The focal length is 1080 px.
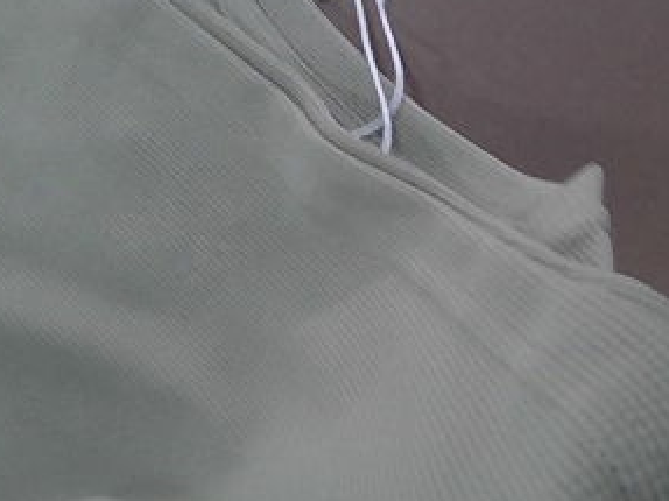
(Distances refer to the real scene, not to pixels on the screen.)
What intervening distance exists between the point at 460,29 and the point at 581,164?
0.060 meters

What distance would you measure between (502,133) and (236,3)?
9.8 cm

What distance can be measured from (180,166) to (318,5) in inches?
2.81

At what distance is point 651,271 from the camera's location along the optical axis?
32.7 cm

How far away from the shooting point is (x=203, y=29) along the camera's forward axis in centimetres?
35.6

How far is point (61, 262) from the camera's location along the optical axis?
13.54 inches

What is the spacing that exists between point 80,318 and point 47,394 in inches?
1.01

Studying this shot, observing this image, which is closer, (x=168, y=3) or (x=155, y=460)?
(x=155, y=460)

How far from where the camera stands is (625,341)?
0.181 metres

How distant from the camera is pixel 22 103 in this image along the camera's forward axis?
35.9cm

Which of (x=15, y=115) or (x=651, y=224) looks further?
(x=15, y=115)

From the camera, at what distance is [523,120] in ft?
1.123

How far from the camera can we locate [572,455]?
0.169 m

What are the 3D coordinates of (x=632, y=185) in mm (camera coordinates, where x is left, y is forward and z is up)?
(-93, 332, 20)

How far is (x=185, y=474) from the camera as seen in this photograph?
322mm

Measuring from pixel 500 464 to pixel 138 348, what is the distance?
0.177 m

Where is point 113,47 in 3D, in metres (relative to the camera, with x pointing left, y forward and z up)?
(0.071, 0.356, 0.066)

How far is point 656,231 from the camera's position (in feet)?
1.078

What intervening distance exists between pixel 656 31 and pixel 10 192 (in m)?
0.211

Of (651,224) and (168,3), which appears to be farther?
(168,3)

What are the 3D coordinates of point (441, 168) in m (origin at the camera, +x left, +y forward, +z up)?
(-0.034, 0.340, 0.026)
